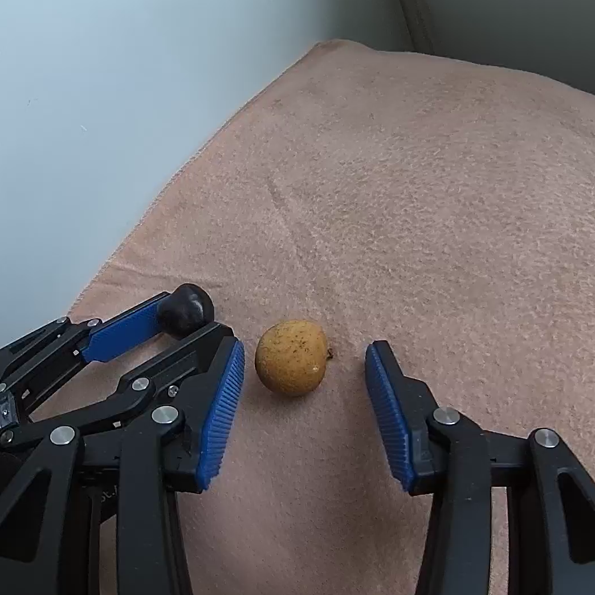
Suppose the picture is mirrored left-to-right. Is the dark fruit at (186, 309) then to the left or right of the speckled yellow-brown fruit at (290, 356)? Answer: right
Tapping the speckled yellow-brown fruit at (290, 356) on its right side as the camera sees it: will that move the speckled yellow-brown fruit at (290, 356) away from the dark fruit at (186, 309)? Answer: no
